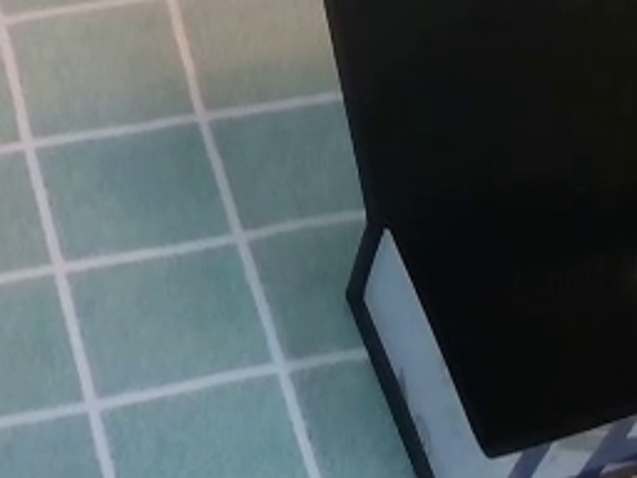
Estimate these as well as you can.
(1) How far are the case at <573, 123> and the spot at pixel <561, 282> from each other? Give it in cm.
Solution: 3.9 centimetres
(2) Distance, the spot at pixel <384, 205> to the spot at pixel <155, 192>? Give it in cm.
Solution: 7.6 centimetres
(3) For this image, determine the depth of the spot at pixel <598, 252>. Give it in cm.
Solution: 35.8 centimetres
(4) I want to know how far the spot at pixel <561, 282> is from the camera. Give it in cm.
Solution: 35.4 centimetres
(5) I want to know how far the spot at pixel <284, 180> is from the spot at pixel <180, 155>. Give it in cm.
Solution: 2.9 centimetres
